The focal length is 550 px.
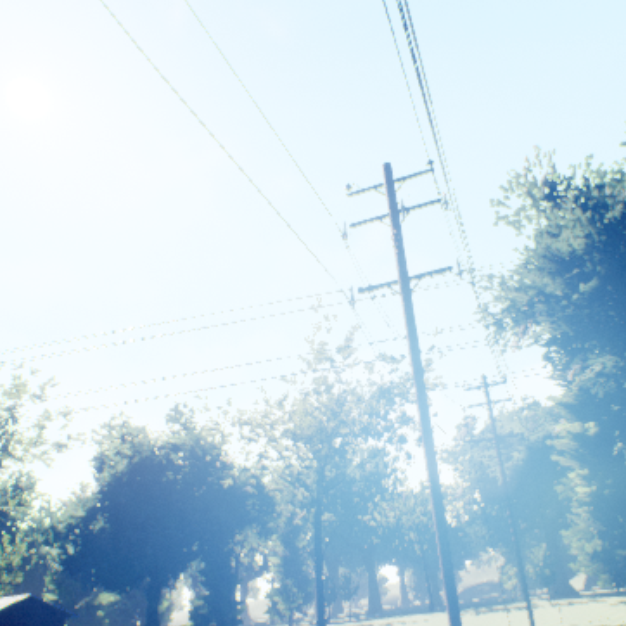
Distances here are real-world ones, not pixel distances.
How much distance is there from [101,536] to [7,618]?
9798 millimetres

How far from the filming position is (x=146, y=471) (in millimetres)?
58240

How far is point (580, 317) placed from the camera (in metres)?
33.4

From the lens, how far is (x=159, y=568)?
60.8 m

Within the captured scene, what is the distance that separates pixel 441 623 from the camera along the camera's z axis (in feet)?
153

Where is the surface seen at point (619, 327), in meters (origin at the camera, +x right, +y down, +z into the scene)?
(19.79, 1.02, 33.52)

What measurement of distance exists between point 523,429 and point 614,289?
39246mm

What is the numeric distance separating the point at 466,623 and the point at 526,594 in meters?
27.1

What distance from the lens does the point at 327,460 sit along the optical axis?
38.5 m

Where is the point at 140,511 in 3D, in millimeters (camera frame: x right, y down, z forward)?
(-16201, 19363, 53601)

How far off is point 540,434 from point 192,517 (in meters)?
45.3

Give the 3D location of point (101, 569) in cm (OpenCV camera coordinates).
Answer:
(-1964, 2451, 5232)

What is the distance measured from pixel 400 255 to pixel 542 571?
5861 centimetres

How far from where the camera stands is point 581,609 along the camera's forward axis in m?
41.8

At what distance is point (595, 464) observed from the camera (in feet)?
165

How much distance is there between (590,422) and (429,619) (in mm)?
26744

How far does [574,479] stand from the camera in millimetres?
49612

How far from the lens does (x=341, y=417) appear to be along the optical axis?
35.7 m
